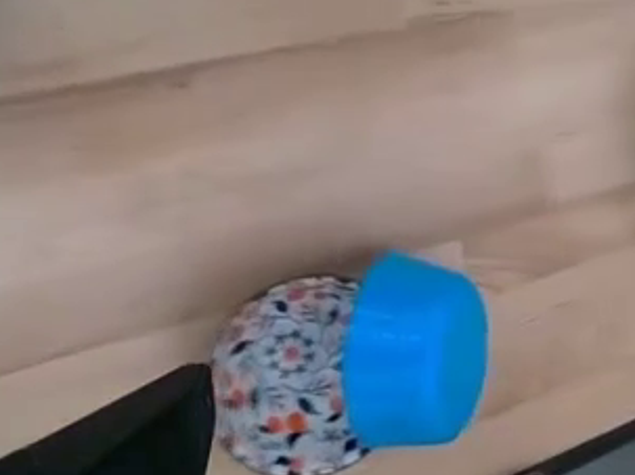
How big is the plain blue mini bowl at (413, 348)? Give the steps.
Physical size ~ 10.4 cm
Edge pixels: (414, 258), (414, 444)
Size in pixels = 444 - 258 = 186 px
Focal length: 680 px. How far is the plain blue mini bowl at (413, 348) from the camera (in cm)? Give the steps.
Depth = focal length * physical size / size in pixels = 680 * 10.4 / 186 = 38.0 cm
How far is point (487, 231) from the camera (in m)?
0.466
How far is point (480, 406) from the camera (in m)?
0.499
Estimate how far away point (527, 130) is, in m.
0.462
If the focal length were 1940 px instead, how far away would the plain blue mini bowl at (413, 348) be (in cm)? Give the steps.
Depth = focal length * physical size / size in pixels = 1940 * 10.4 / 186 = 108.5 cm
